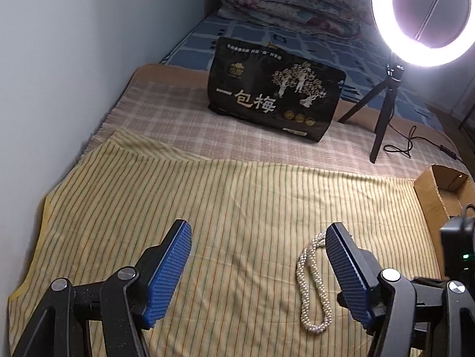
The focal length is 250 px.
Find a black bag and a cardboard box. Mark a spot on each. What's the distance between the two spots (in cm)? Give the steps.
Black bag: pixel (272, 87), depth ≈ 42.8 cm
Cardboard box: pixel (443, 189), depth ≈ 45.6 cm
Offset across the image ≈ 45.7 cm
Depth offset = 45.6 − 42.8 = 2.8 cm
Total distance = √(offset across the image² + depth offset²) = √(45.7² + 2.8²) = 45.8 cm
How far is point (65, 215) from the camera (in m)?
0.255
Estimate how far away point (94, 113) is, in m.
0.371
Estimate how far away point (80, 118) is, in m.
0.326
